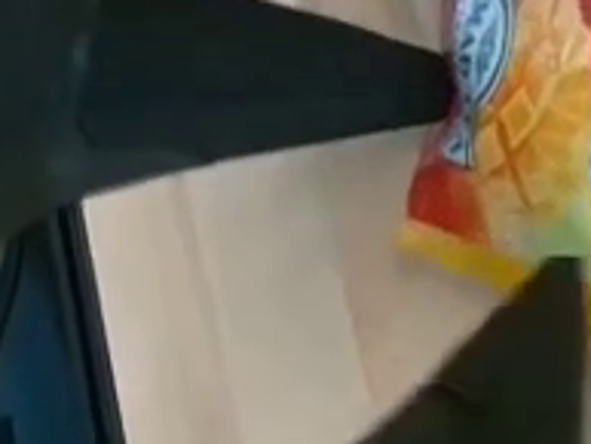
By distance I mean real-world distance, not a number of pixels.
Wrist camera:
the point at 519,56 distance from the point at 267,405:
91 millimetres
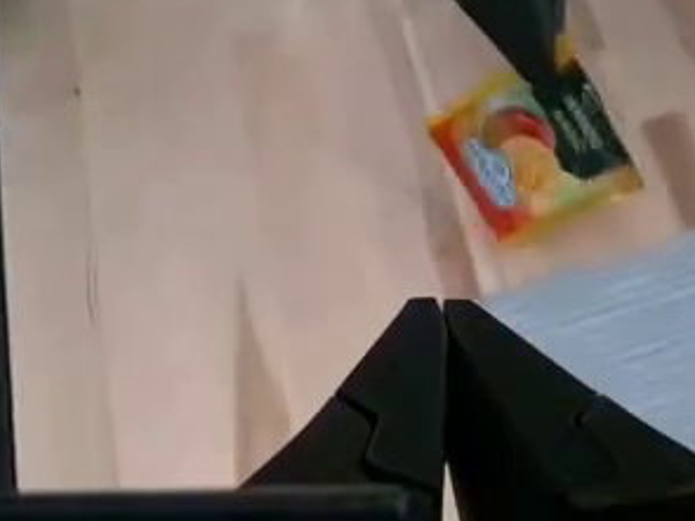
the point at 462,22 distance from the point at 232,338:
188 millimetres
